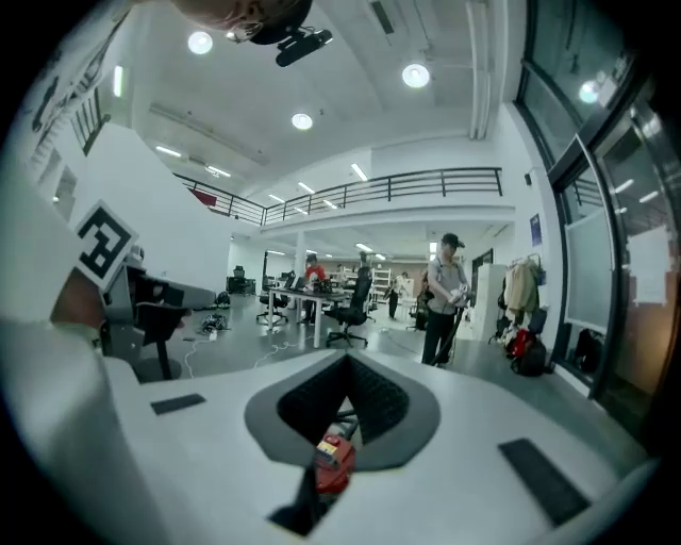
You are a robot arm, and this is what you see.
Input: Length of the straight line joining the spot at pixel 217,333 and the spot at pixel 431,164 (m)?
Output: ~5.789 m
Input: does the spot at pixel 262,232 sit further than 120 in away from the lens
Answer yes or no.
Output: Yes
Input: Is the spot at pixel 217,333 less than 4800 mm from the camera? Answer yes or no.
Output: Yes
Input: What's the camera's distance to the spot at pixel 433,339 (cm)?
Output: ~162.3 cm
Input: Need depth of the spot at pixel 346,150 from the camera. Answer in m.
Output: ~4.503 m
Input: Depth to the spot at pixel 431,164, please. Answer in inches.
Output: ~132.4 in
